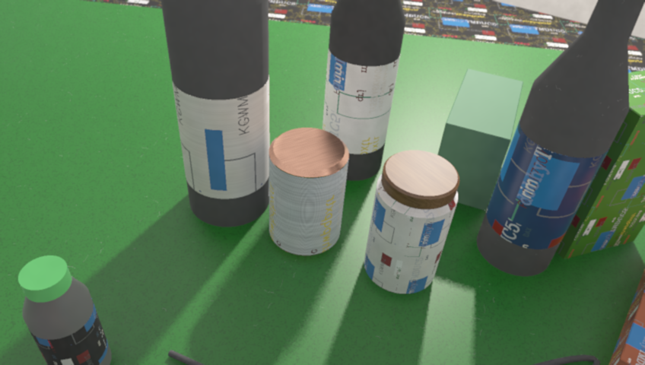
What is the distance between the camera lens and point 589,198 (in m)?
0.50

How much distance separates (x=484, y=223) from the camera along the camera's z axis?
21.05 inches

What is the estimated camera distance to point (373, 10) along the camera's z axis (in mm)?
493

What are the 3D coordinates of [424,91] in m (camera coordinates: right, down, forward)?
(0.154, -0.137, 0.789)

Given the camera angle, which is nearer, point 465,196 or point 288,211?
point 288,211

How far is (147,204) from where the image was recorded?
22.35 inches

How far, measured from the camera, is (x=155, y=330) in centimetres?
45.1

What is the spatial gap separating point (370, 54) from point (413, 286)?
8.94 inches

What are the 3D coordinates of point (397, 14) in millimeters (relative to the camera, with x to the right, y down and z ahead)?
(72, -163, 505)

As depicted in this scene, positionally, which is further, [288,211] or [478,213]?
[478,213]

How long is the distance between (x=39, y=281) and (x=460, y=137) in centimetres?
40.5

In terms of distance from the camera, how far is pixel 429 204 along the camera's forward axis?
0.42m

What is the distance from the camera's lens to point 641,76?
0.48 meters

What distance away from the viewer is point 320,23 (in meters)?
2.48

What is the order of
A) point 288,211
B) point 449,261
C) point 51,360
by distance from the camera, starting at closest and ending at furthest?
point 51,360, point 288,211, point 449,261

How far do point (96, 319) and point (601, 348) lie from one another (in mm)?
426

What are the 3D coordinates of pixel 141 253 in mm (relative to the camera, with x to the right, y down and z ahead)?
(-179, 70, 515)

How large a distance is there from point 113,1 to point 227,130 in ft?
7.89

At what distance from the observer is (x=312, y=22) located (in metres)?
2.48

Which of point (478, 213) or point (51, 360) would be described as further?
point (478, 213)

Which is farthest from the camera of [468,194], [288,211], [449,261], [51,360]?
[468,194]

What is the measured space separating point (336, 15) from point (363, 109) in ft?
0.33

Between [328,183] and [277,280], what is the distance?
111 mm
